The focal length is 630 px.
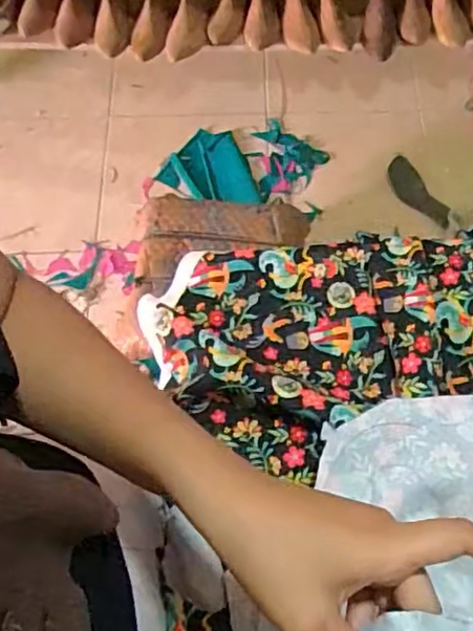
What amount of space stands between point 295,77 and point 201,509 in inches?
59.85

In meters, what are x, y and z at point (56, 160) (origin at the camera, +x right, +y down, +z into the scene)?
(-0.423, -0.378, 1.626)

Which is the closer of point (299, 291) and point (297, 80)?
point (299, 291)

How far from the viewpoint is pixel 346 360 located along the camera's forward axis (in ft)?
1.920

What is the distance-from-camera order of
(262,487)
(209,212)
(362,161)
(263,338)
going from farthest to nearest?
(362,161) > (209,212) > (263,338) > (262,487)

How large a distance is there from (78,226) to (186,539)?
3.908ft

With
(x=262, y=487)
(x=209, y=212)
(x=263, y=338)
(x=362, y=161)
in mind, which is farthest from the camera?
(x=362, y=161)

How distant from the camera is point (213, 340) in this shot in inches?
21.83

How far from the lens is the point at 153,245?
1161mm

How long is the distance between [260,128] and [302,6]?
0.302 m

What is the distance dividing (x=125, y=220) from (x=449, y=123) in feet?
2.857

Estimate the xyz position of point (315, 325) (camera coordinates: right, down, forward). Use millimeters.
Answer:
(78, 9, 602)

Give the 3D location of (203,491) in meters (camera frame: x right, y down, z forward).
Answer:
(-0.013, 0.079, 0.291)

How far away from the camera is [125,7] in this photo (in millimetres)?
1465

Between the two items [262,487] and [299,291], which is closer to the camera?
[262,487]

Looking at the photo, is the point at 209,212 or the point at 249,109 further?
the point at 249,109

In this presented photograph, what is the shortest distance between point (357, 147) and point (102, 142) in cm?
63.6

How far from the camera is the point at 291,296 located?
615mm

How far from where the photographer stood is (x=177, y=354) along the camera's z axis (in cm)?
58.4

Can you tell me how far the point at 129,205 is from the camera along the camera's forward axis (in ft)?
5.226

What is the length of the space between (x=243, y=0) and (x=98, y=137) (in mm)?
496

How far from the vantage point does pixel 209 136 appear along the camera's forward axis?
5.209ft

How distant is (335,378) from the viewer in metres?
0.576
